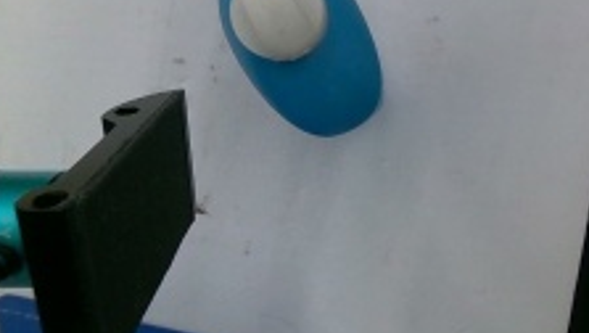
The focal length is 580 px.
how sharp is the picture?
a bit soft and grainy
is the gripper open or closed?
can't tell, only one jaw is clearly in view
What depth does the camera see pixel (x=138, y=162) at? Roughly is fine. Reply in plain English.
89 mm or so.
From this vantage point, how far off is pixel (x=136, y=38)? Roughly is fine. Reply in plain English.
400 mm.
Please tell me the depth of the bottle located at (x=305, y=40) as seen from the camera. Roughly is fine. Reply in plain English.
Depth: 194 mm.
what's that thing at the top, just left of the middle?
it's a rounded blue object with a white round part on it, maybe a bottle seen from above.
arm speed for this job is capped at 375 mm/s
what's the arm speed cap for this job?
375 mm/s
